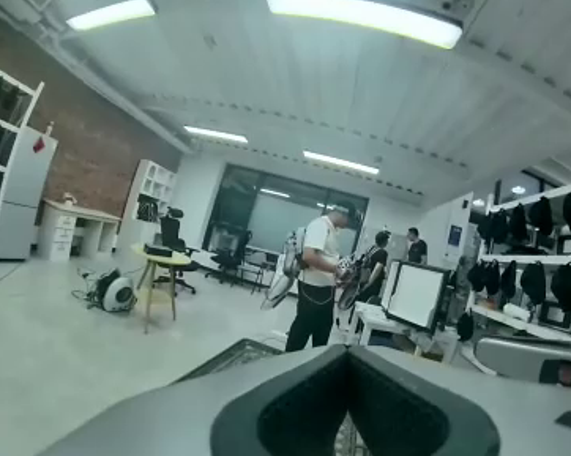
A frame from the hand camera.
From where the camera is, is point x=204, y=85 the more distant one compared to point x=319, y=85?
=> yes
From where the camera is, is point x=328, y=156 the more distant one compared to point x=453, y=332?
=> yes
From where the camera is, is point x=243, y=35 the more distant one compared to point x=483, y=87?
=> yes
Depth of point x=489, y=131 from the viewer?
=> ~1.91 metres
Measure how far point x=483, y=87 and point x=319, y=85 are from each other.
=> ~1.69 metres
